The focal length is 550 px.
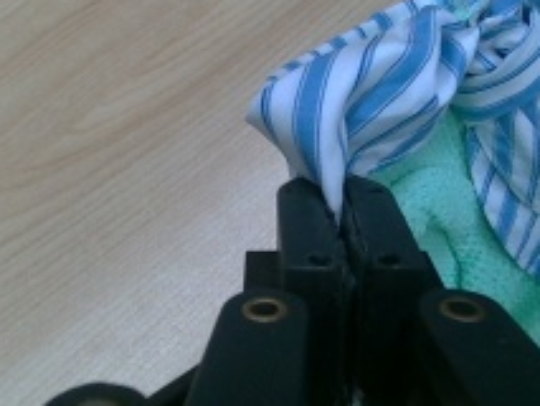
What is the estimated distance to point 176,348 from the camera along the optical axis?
7.35 inches

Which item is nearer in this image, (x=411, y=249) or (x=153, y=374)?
(x=411, y=249)

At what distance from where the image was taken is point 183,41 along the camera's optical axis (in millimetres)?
218

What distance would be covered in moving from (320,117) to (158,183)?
120 mm

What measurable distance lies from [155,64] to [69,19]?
0.041 meters

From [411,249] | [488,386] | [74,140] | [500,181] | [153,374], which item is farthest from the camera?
[74,140]

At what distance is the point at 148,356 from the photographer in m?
0.186

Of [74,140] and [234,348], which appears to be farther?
[74,140]

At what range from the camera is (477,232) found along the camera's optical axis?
0.138 metres

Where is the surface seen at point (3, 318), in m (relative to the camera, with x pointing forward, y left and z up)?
(0.187, 0.091, -0.039)

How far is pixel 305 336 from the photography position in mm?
68

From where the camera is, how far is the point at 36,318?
0.188 meters

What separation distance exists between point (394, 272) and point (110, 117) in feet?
0.525

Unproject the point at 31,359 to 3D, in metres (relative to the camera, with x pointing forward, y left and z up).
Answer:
(0.184, 0.080, -0.052)

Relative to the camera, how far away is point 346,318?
0.082 meters

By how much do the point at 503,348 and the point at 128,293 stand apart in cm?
15.0

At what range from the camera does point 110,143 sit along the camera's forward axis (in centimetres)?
20.6
